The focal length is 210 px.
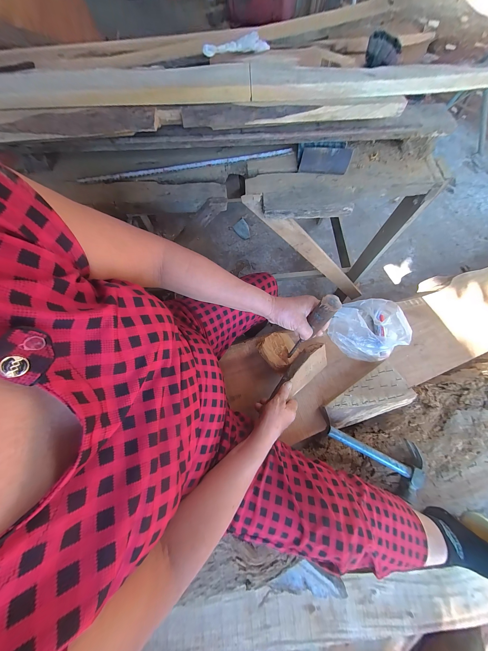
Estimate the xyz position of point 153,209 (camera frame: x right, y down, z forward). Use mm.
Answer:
(-204, -262, 465)

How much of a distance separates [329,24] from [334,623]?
126.2 cm

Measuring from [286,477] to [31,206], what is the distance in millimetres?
450

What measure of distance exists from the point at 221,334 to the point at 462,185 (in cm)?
202.7

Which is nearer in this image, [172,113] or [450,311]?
[172,113]

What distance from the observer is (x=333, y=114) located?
1.198ft

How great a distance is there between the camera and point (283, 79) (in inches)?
14.17

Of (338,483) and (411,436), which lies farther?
(411,436)

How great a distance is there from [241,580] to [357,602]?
31.1 cm

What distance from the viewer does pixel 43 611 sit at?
0.115m

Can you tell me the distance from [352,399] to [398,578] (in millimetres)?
419

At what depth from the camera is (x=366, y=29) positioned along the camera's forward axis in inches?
17.22

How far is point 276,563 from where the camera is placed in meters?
0.371

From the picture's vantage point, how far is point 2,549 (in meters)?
0.109

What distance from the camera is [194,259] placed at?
12.56 inches

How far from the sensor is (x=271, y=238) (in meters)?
1.174

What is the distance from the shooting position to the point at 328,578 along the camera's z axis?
0.425 meters

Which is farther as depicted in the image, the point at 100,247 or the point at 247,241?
the point at 247,241

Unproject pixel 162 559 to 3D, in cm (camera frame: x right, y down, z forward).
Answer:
(-8.9, 25.6, 22.5)

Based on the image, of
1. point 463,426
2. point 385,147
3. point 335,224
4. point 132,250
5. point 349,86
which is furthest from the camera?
point 335,224

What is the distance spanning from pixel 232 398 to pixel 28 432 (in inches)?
16.62

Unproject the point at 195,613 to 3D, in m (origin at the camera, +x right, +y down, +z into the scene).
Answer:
(-0.101, 0.599, 0.428)

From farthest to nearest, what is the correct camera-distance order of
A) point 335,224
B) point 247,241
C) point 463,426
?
point 247,241 → point 335,224 → point 463,426
